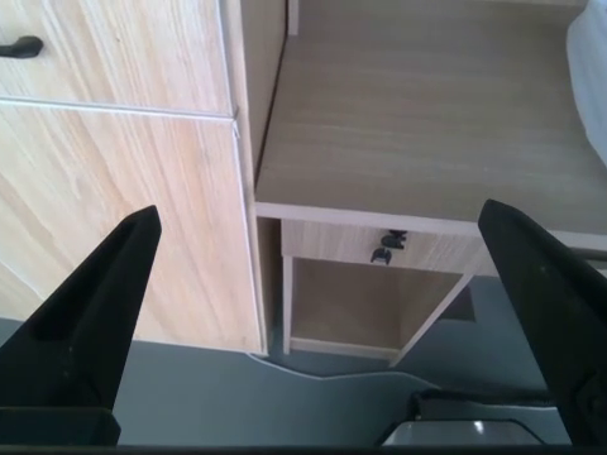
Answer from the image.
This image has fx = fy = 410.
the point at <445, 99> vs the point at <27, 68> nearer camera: The point at <27, 68>
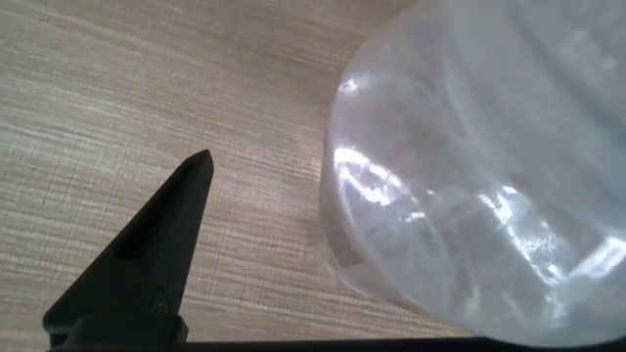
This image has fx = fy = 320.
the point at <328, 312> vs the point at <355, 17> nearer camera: The point at <328, 312>
